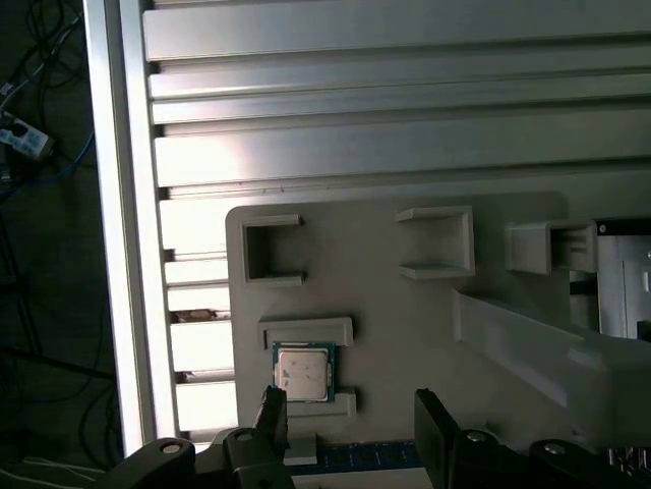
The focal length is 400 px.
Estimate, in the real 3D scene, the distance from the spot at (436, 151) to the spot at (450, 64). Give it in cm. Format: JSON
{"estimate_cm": 5.6}
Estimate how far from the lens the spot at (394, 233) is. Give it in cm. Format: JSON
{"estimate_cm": 25.4}
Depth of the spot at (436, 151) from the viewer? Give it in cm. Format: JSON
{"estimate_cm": 25.8}
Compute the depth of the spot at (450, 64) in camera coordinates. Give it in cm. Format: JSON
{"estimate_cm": 25.7}
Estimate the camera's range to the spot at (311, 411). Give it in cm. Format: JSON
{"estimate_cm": 24.8}
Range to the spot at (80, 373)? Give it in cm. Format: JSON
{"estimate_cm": 104.0}
